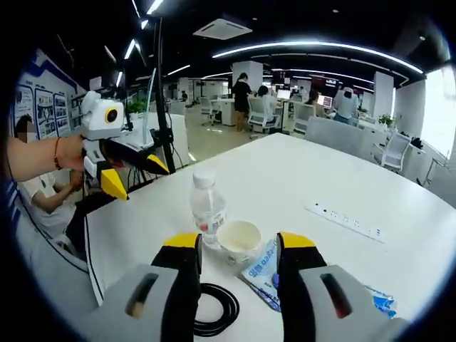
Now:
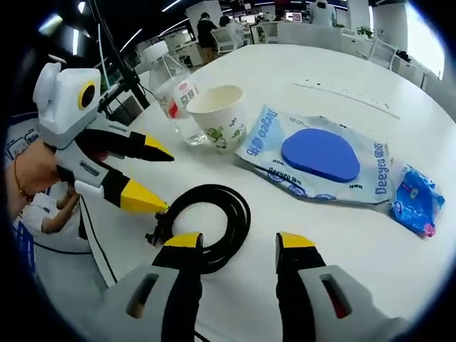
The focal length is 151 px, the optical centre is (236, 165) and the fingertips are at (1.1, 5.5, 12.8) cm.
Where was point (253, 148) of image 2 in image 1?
[254, 271]
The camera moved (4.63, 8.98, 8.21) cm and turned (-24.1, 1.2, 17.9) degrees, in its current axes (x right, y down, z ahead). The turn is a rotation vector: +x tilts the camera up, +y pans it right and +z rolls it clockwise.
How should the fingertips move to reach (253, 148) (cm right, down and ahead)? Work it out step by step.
Same point in image 1: (254, 271)
Lens distortion: too large to triangulate
Depth by eye: about 19.5 cm
Right of the camera = (x - centre x) * depth / focal length = (253 - 236) * 19.5 / 151 = 2.2 cm
Down from the camera = (y - centre y) * depth / focal length = (148 - 165) * 19.5 / 151 = -2.2 cm
From the fingertips = (right, down, depth) - fingertips = (2.2, -2.2, 19.5) - (1.1, 5.5, 12.8) = (1.1, -7.7, 6.7) cm
Between the fingers? no
